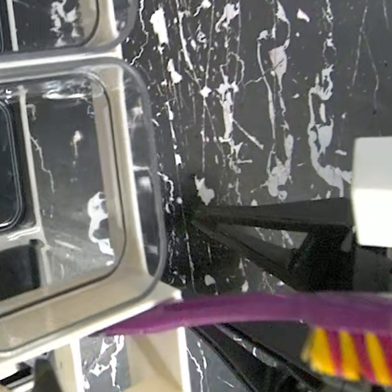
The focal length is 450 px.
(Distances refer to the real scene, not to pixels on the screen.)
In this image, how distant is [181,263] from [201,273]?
1.7 cm

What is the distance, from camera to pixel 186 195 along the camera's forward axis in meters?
0.303

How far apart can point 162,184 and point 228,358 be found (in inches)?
3.68

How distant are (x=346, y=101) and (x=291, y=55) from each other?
5.6cm

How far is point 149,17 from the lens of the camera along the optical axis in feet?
0.893

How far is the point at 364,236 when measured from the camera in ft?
0.693

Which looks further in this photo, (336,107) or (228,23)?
(336,107)

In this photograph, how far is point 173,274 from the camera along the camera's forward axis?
0.997 feet

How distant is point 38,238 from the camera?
0.803 feet

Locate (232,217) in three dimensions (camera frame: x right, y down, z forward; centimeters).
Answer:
(1.7, 1.0, 29.0)

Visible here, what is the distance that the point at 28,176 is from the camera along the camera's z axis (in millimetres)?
236

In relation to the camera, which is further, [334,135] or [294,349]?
[334,135]

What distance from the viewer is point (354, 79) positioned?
0.377 m

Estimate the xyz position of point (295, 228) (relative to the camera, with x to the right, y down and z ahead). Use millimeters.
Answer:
(47, 14, 281)

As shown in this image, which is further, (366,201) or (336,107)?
(336,107)

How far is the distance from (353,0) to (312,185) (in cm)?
12.5

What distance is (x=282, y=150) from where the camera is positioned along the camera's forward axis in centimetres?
34.5
